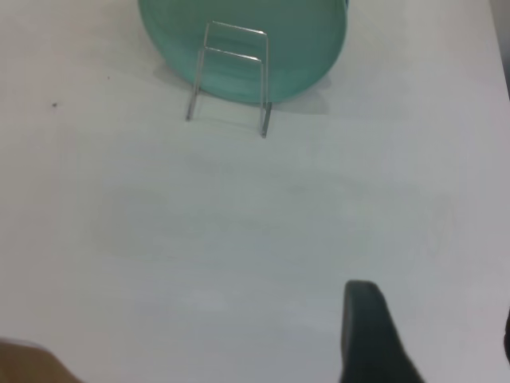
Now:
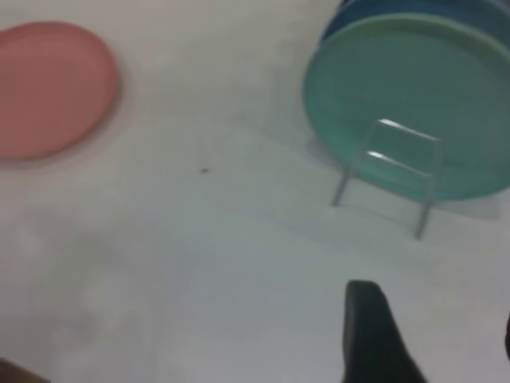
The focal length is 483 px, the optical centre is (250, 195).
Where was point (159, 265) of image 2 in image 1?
[18, 195]
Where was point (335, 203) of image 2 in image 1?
[187, 118]
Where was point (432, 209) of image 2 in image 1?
[273, 111]
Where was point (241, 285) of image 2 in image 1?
[108, 199]
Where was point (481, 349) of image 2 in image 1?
[326, 212]
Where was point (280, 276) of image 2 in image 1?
[145, 185]
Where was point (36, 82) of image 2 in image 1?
out of view
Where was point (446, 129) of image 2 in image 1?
[270, 30]
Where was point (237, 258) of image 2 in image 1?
[100, 177]
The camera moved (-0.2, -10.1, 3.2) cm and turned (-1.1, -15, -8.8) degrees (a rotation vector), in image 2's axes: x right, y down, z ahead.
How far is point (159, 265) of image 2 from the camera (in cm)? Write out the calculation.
Same point in image 1: (18, 195)
Lens distortion: small
Corrected for the turn = (18, 195) rotated by (1.1, 15, 8.8) degrees = (162, 163)
Shift in y = 163 - 265 = -102 px
Pixels from centre = 163 - 195 = -32 px
Depth = (focal length * move down - pixels from centre * move ahead) / shift = (483 * (-10.1) - (-32) * 3.2) / (-102) = (-4878.3 - (-102.4)) / (-102) = -4775.9 / (-102) = 46.8 cm
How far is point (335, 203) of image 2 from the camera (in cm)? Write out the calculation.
Same point in image 1: (187, 118)
Lens distortion: small
Corrected for the turn = (187, 118) rotated by (1.1, 15, 8.8) degrees = (327, 109)
Shift in y = 109 - 203 = -94 px
Pixels from centre = 109 - 195 = -86 px
Depth = (focal length * move down - pixels from centre * move ahead) / shift = (483 * (-10.1) - (-86) * 3.2) / (-94) = (-4878.3 - (-275.2)) / (-94) = -4603.1 / (-94) = 49.0 cm
